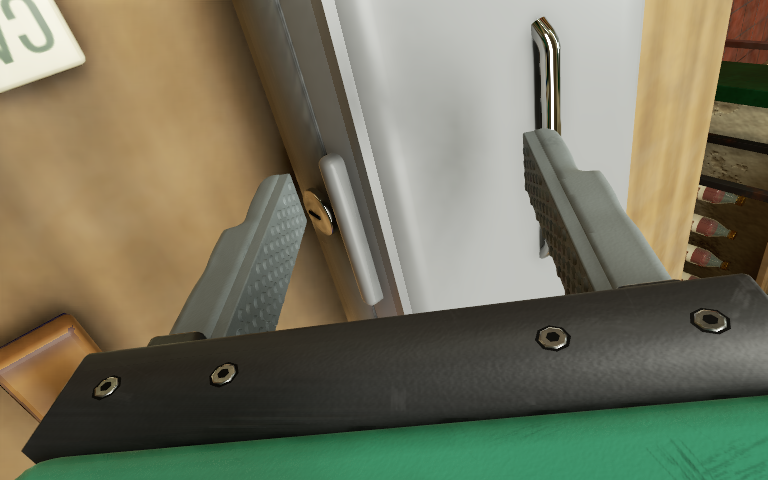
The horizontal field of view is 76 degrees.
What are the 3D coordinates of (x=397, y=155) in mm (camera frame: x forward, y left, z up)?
(163, -4, 28)

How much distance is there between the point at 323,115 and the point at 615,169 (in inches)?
6.57

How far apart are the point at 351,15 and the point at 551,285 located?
0.18 metres

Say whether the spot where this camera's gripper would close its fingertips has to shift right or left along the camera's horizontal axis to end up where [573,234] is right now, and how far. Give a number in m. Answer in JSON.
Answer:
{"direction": "right", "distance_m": 0.034}

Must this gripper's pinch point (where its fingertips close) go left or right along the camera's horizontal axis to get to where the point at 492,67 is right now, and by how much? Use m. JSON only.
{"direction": "right", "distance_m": 0.030}

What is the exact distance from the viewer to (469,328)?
75 millimetres

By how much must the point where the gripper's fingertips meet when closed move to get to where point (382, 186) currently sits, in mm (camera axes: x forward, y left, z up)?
(5, 8, -2)

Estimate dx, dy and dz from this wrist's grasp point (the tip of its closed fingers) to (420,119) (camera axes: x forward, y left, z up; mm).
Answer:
(-1, -4, 20)

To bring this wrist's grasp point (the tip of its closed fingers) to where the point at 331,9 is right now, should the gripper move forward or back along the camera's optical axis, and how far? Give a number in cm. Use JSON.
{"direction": "back", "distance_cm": 2.8}

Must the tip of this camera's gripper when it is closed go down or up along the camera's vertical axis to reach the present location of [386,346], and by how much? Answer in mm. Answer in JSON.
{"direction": "down", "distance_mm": 36}

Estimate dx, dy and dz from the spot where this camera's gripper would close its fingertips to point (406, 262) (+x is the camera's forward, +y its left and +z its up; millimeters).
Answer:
(24, -1, -29)

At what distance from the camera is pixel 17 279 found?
181mm

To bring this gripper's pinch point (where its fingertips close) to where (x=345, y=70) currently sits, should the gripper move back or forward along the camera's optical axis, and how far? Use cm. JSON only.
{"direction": "back", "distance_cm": 1.9}

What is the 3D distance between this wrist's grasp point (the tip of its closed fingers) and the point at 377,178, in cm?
1.0

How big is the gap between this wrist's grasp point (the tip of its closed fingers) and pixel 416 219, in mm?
20

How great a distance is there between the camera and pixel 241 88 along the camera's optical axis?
20.6cm

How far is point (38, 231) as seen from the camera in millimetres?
179

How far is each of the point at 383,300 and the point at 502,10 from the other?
0.392ft

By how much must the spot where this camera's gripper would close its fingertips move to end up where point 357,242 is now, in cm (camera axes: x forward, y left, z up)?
(2.5, 1.8, -2.1)

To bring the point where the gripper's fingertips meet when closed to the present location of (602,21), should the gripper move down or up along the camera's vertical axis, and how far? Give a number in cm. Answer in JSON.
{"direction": "up", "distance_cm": 7.0}
